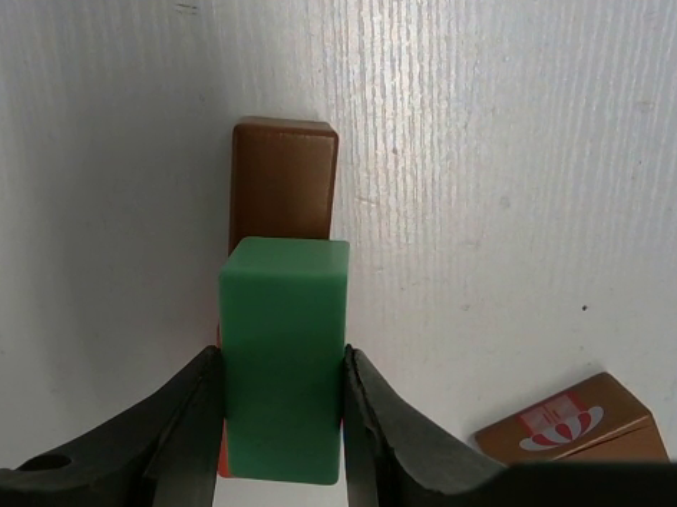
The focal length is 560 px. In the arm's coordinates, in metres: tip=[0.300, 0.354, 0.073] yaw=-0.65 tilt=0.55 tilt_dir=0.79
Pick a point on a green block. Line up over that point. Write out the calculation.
Green block: pixel (281, 284)
Going straight down, the gripper lands at: (285, 358)
Offset right in the picture ≈ -0.001 m
Offset up in the picture ≈ 0.024 m
Picture right, in the arm's axes = (cos(yaw), sin(yaw)) = (cos(-0.65), sin(-0.65)) = (0.796, -0.605)
Picture up, in the arm's axes = (-sin(yaw), cos(yaw)) = (0.605, 0.796)
Move = offset right × picture right + offset up × picture up = -0.001 × (0.796, -0.605) + 0.024 × (0.605, 0.796) = (0.014, 0.020) m
Goal = tip + move = (0.300, 0.354) + (0.014, 0.020) = (0.314, 0.374) m
Length of the move = √(0.014² + 0.020²) = 0.024 m
Lined up to begin with (within 0.02 m)? 0.024 ≥ 0.02, so no
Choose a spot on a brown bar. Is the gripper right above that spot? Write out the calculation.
Brown bar: pixel (284, 159)
Going straight down, the gripper lands at: (285, 358)
Offset right in the picture ≈ 0.002 m
Offset up in the picture ≈ 0.049 m
Picture right, in the arm's axes = (cos(yaw), sin(yaw)) = (cos(-0.65), sin(-0.65)) = (0.796, -0.605)
Picture up, in the arm's axes = (-sin(yaw), cos(yaw)) = (0.605, 0.796)
Move = offset right × picture right + offset up × picture up = 0.002 × (0.796, -0.605) + 0.049 × (0.605, 0.796) = (0.031, 0.038) m
Goal = tip + move = (0.300, 0.354) + (0.031, 0.038) = (0.331, 0.392) m
Length of the move = √(0.031² + 0.038²) = 0.049 m
Lined up (within 0.02 m)? 0.049 ≥ 0.02, so no
